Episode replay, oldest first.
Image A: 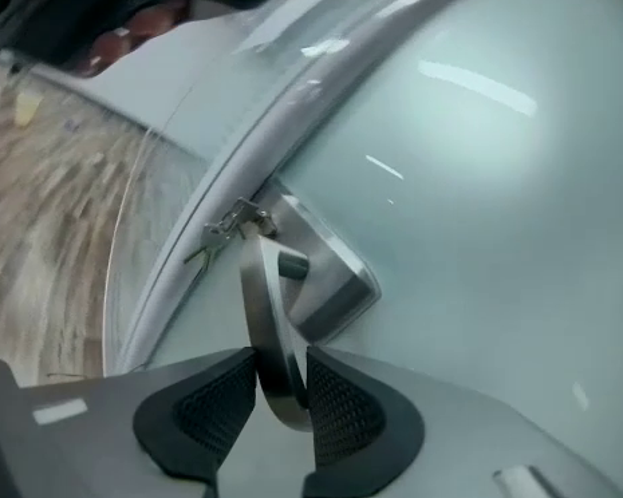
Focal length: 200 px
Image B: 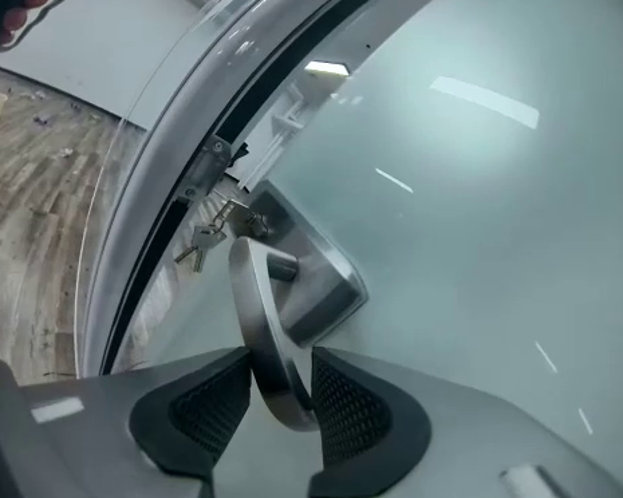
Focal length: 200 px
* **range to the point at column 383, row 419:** 5.2 centimetres
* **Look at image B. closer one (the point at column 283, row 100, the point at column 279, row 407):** the point at column 279, row 407
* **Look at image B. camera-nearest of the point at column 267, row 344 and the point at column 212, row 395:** the point at column 212, row 395
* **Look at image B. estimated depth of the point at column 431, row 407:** 5.1 centimetres
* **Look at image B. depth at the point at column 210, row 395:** 6.1 centimetres
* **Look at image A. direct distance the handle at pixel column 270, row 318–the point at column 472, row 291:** 10.4 centimetres
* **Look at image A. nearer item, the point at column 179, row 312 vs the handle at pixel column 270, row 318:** the handle at pixel column 270, row 318
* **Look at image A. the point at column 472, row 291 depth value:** 8.8 centimetres
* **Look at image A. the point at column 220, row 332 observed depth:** 17.3 centimetres
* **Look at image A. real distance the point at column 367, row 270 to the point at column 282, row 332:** 6.1 centimetres
